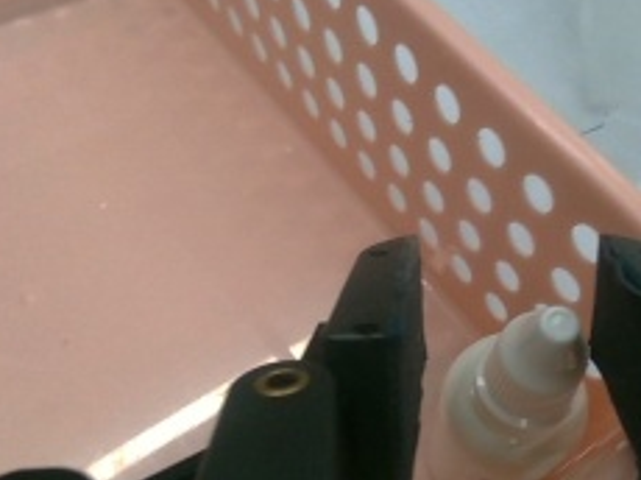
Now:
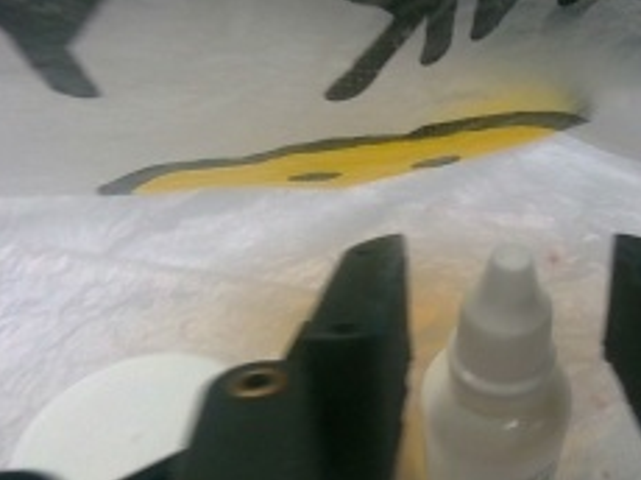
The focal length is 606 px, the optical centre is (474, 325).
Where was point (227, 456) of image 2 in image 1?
on the gripper
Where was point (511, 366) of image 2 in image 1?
moved
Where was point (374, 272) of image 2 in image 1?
on the gripper
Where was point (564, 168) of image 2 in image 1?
out of view
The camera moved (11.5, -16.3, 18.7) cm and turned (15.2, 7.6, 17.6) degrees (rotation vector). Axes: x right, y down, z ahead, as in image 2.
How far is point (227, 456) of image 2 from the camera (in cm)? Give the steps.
Match in image 1: it moves with the camera, so can't triangulate
Depth by eye ≈ 6.0 cm
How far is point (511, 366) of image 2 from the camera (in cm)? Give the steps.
Match in image 1: it moved, so can't triangulate
Depth by eye ≈ 10.0 cm
